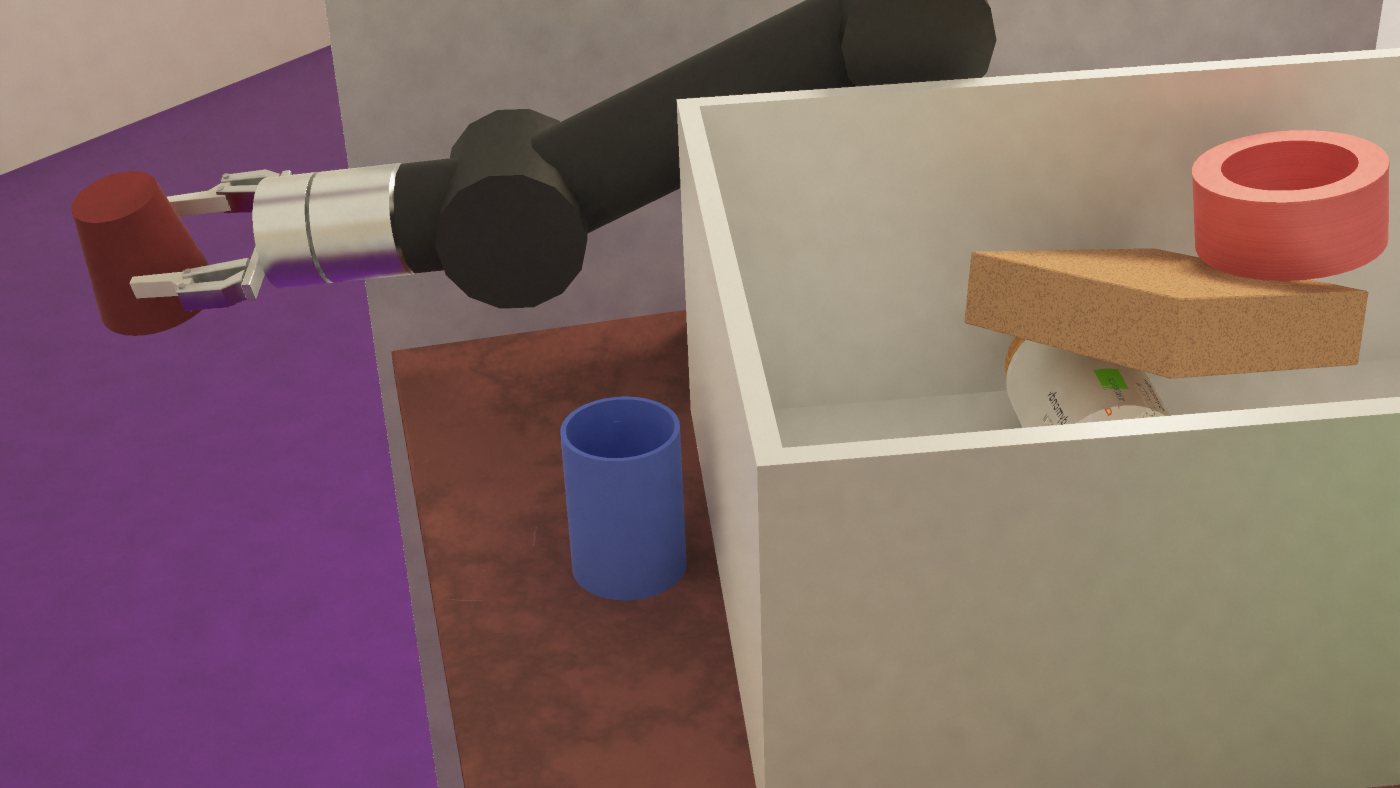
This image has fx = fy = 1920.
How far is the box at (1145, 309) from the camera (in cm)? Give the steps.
Actual span ~ 22.2 cm
Opposite edges: (969, 274), (1359, 352)
Span in the image = sqrt((1359 - 969)**2 + (352 - 274)**2) = 398 px
Depth = focal length * actual span / span in the image = 1920 * 22.2 / 398 = 107.1 cm
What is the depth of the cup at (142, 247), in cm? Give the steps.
Actual span ~ 10.8 cm
Opposite edges: (122, 172), (165, 330)
Span in the image = sqrt((165 - 122)**2 + (330 - 172)**2) = 164 px
Depth = focal length * actual span / span in the image = 1920 * 10.8 / 164 = 126.4 cm
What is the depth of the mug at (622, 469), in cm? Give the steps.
Actual span ~ 11.6 cm
Opposite edges: (618, 397), (630, 599)
Span in the image = sqrt((630 - 618)**2 + (599 - 397)**2) = 202 px
Depth = focal length * actual span / span in the image = 1920 * 11.6 / 202 = 110.3 cm
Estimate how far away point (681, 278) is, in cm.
154.0
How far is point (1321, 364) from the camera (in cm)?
106.5
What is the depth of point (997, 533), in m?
0.842
